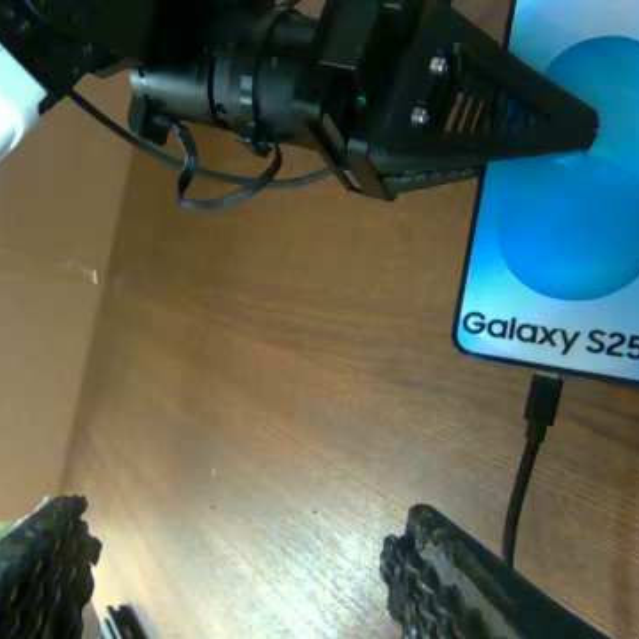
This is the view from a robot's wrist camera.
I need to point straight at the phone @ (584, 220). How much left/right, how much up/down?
12.7 cm to the right / 1.5 cm up

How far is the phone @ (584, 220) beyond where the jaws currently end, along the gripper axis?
14.2 cm

